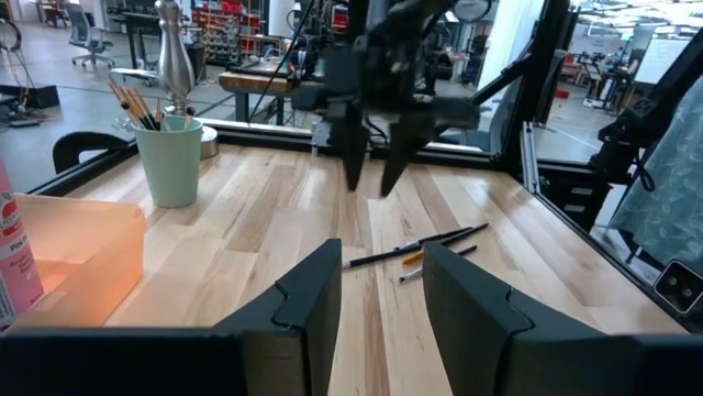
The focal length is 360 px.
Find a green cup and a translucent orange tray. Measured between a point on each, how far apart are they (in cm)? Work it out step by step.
Green cup: pixel (169, 147), depth ~ 43.4 cm
Translucent orange tray: pixel (84, 232), depth ~ 34.3 cm
Difference in the image plane ~ 10.3 cm
Depth difference = 43.4 - 34.3 = 9.1 cm
Distance = sqrt(difference in the image plane**2 + depth difference**2) = sqrt(10.3**2 + 9.1**2) = 13.7 cm
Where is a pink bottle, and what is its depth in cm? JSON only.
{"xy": [20, 282], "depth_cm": 26.0}
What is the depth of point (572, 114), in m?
3.971
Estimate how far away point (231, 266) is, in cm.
37.9
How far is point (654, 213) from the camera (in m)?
0.757
